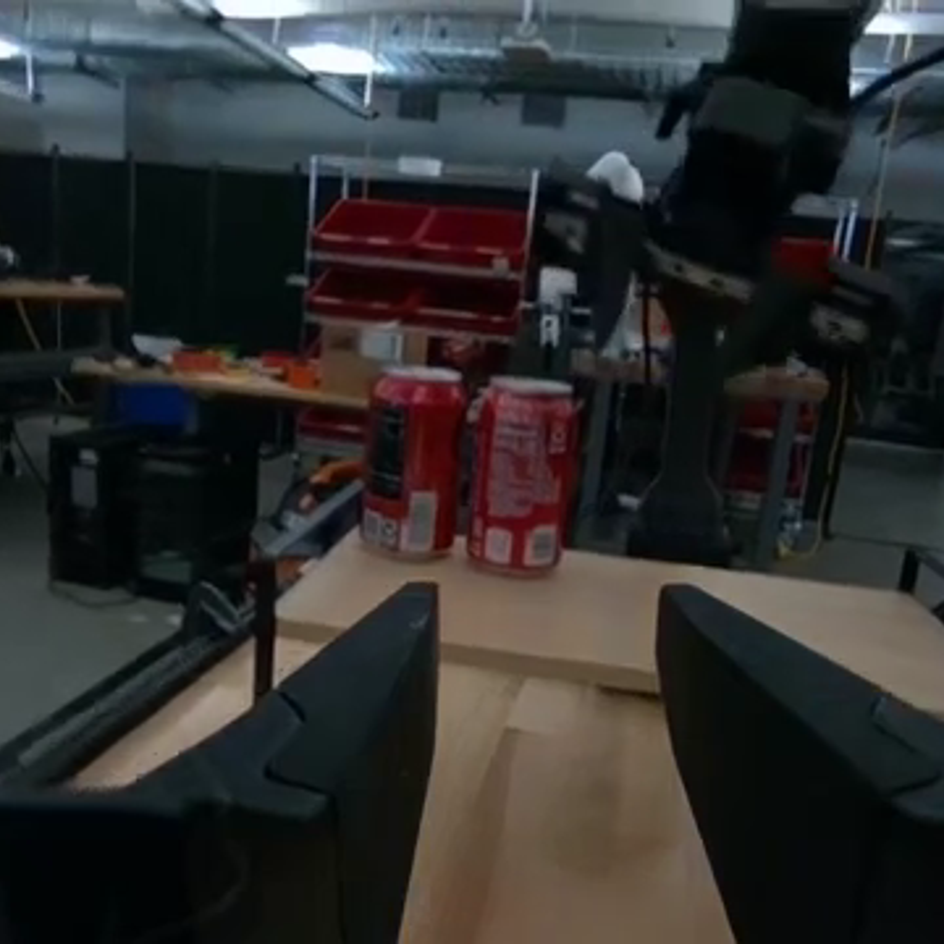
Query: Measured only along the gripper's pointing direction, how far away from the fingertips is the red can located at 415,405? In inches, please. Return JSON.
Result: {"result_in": 17.1}
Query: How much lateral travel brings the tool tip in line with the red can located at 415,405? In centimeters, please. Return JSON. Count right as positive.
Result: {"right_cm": -5.2}
